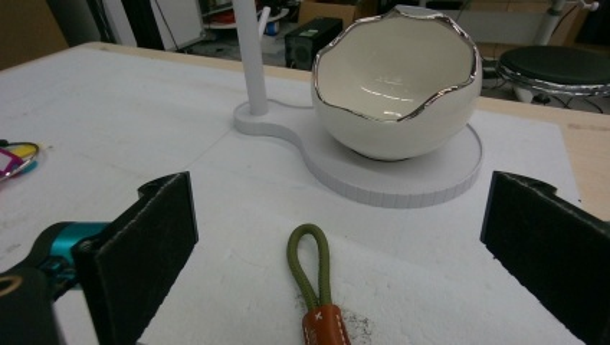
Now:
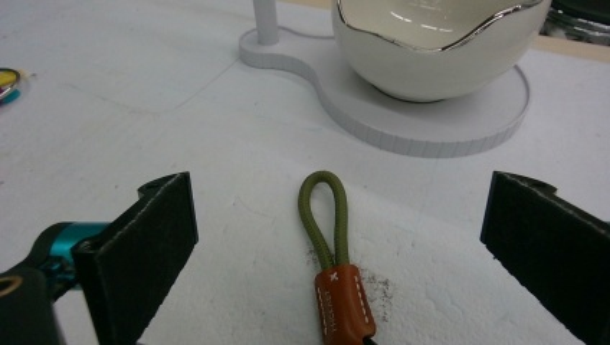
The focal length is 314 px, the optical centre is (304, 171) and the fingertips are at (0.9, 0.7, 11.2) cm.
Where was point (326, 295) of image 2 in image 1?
[312, 333]
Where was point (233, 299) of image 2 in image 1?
[230, 342]
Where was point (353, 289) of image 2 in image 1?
[335, 326]
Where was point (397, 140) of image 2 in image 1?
[372, 194]
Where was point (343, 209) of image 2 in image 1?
[325, 256]
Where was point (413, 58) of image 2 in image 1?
[378, 126]
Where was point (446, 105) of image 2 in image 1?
[412, 162]
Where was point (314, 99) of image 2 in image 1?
[299, 161]
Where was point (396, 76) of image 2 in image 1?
[365, 141]
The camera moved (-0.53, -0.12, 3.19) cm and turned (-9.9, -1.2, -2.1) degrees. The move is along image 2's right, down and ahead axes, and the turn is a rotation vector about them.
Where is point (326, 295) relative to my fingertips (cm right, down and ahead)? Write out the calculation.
Same point in image 1: (312, 333)
Lens distortion: small
With the camera's turn undone = (312, 333) rotated by (9.9, 1.2, 2.1) degrees = (313, 270)
Shift in y = 270 − 295 = -25 px
Pixels from centre = 270 − 171 = 99 px
Depth = (focal length × move down − pixels from centre × move ahead) ÷ shift = (314 × (-0.12) − 99 × 3.19) ÷ (-25) = (-37.68 − 315.81) ÷ (-25) = -353.49 ÷ (-25) = 14.1 cm
Right of the camera = (x − centre x) × depth ÷ focal length = (326 − 304) × 14.1 ÷ 314 = 1.0 cm
Down from the camera = (y − centre y) × depth ÷ focal length = (295 − 171) × 14.1 ÷ 314 = 5.6 cm
From the fingertips = (right, down, depth) − fingertips = (1.0, 5.6, 14.1) − (0.9, 0.7, 11.2) = (0.1, 4.9, 2.9) cm
Between the fingers? no
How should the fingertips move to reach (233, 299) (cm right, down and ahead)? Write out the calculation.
Same point in image 1: (230, 342)
Lens distortion: small
With the camera's turn undone = (230, 342) rotated by (9.9, 1.2, 2.1) degrees = (237, 274)
Shift in y = 274 − 299 = -25 px
Pixels from centre = 274 − 171 = 103 px
Depth = (focal length × move down − pixels from centre × move ahead) ÷ shift = (314 × (-0.12) − 103 × 3.19) ÷ (-25) = (-37.68 − 328.57) ÷ (-25) = -366.25 ÷ (-25) = 14.7 cm
Right of the camera = (x − centre x) × depth ÷ focal length = (233 − 304) × 14.7 ÷ 314 = -3.3 cm
Down from the camera = (y − centre y) × depth ÷ focal length = (299 − 171) × 14.7 ÷ 314 = 6.0 cm
From the fingertips = (right, down, depth) − fingertips = (-3.3, 6.0, 14.7) − (0.9, 0.7, 11.2) = (-4.2, 5.3, 3.5) cm
Between the fingers? no
